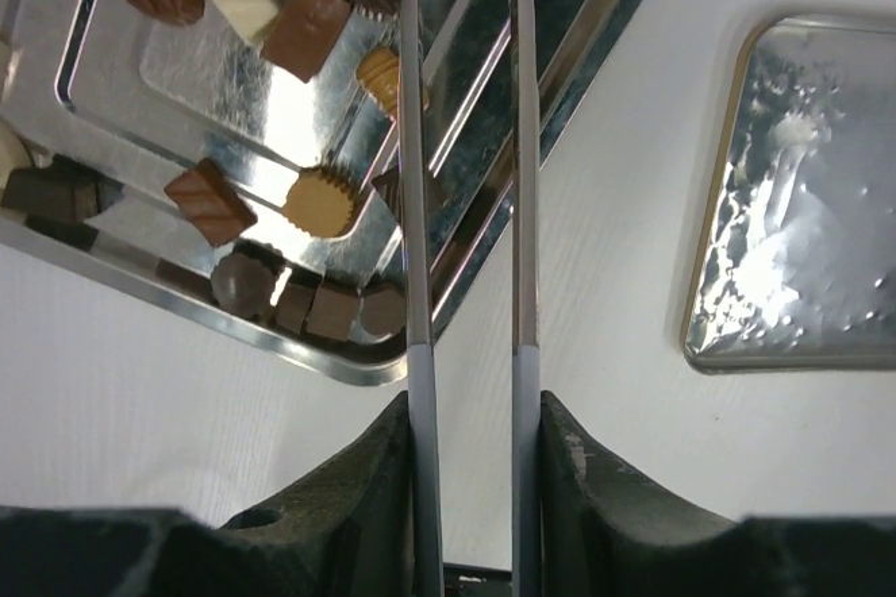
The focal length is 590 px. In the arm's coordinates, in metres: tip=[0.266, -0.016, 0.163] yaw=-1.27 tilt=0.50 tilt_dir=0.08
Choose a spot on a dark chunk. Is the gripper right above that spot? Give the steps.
Dark chunk: pixel (385, 307)
Where the gripper would land: (441, 246)
Offset right in the picture: about -0.028 m
Offset up in the picture: about -0.026 m
Picture right, in the arm's axes = (cos(yaw), sin(yaw)) = (cos(-1.27), sin(-1.27)) = (0.296, -0.955)
Picture up, in the arm's axes = (-sin(yaw), cos(yaw)) = (0.955, 0.296)
Move = offset right * picture right + offset up * picture up = -0.028 * (0.296, -0.955) + (-0.026) * (0.955, 0.296) = (-0.033, 0.019) m
Target = tip + move = (0.266, -0.016) + (-0.033, 0.019) = (0.233, 0.003) m
Distance to move = sqrt((-0.033)^2 + 0.019^2) = 0.038 m
Lined up (within 0.02 m)? 0.038 >= 0.02, so no
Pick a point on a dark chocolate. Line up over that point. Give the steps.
Dark chocolate: pixel (334, 309)
Where the gripper would land: (441, 246)
Offset right in the picture: about -0.052 m
Offset up in the picture: about -0.026 m
Picture right, in the arm's axes = (cos(yaw), sin(yaw)) = (cos(-1.27), sin(-1.27)) = (0.296, -0.955)
Picture up, in the arm's axes = (-sin(yaw), cos(yaw)) = (0.955, 0.296)
Move = offset right * picture right + offset up * picture up = -0.052 * (0.296, -0.955) + (-0.026) * (0.955, 0.296) = (-0.040, 0.042) m
Target = tip + move = (0.266, -0.016) + (-0.040, 0.042) = (0.226, 0.026) m
Distance to move = sqrt((-0.040)^2 + 0.042^2) = 0.058 m
Lined up before moving (within 0.02 m)? 0.058 >= 0.02, so no
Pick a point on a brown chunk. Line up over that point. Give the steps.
Brown chunk: pixel (199, 189)
Where the gripper would land: (441, 246)
Offset right in the picture: about -0.103 m
Offset up in the picture: about 0.033 m
Picture right, in the arm's axes = (cos(yaw), sin(yaw)) = (cos(-1.27), sin(-1.27)) = (0.296, -0.955)
Picture up, in the arm's axes = (-sin(yaw), cos(yaw)) = (0.955, 0.296)
Move = offset right * picture right + offset up * picture up = -0.103 * (0.296, -0.955) + 0.033 * (0.955, 0.296) = (0.001, 0.108) m
Target = tip + move = (0.266, -0.016) + (0.001, 0.108) = (0.267, 0.092) m
Distance to move = sqrt(0.001^2 + 0.108^2) = 0.108 m
Lined up before moving (within 0.02 m)? 0.108 >= 0.02, so no
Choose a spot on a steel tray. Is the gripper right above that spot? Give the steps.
Steel tray: pixel (139, 95)
Where the gripper would land: (441, 246)
Offset right in the picture: about -0.125 m
Offset up in the picture: about 0.071 m
Picture right, in the arm's axes = (cos(yaw), sin(yaw)) = (cos(-1.27), sin(-1.27)) = (0.296, -0.955)
Picture up, in the arm's axes = (-sin(yaw), cos(yaw)) = (0.955, 0.296)
Move = offset right * picture right + offset up * picture up = -0.125 * (0.296, -0.955) + 0.071 * (0.955, 0.296) = (0.031, 0.140) m
Target = tip + move = (0.266, -0.016) + (0.031, 0.140) = (0.297, 0.124) m
Distance to move = sqrt(0.031^2 + 0.140^2) = 0.143 m
Lined up (within 0.02 m)? 0.143 >= 0.02, so no
